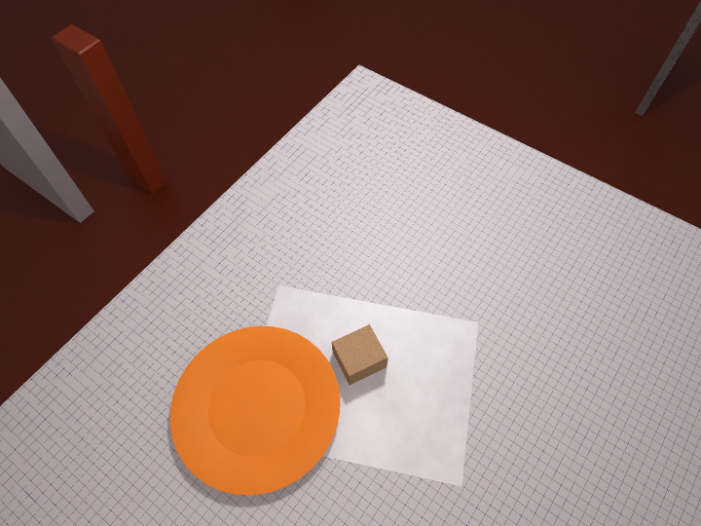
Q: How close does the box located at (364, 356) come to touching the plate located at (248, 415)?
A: 1.4 centimetres
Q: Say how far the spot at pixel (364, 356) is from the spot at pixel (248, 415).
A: 20.6 centimetres
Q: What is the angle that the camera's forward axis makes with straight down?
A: 31°
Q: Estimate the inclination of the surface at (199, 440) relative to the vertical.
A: 77°
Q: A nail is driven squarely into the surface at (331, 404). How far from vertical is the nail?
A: 11°
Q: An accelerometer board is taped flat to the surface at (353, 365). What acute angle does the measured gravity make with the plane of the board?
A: 90°
